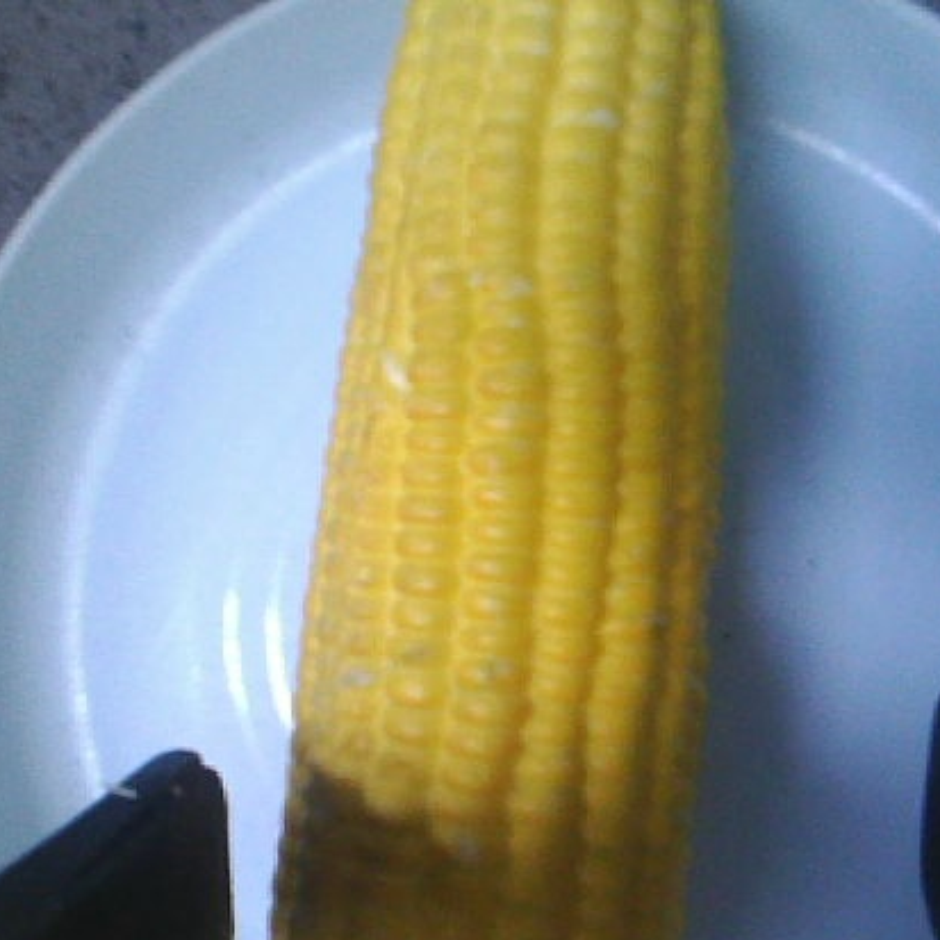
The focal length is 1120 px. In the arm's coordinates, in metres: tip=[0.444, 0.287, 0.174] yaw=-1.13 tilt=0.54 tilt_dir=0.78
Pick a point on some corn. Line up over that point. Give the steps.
Corn: at (474, 920)
Where the gripper would land: (590, 827)
Gap right in the picture ~ -0.011 m
Gap up in the picture ~ -0.008 m
Picture right, in the arm's axes = (cos(yaw), sin(yaw)) = (cos(-1.13), sin(-1.13)) = (0.427, -0.904)
Picture up, in the arm's axes = (-sin(yaw), cos(yaw)) = (0.904, 0.427)
Move = gap right * picture right + gap up * picture up = -0.011 * (0.427, -0.904) + (-0.008) * (0.904, 0.427) = (-0.012, 0.007) m
Target = tip + move = (0.444, 0.287) + (-0.012, 0.007) = (0.432, 0.294) m
Distance to move = sqrt((-0.012)**2 + 0.007**2) = 0.014 m
Already lined up (within 0.02 m)? 0.014 < 0.02, so yes
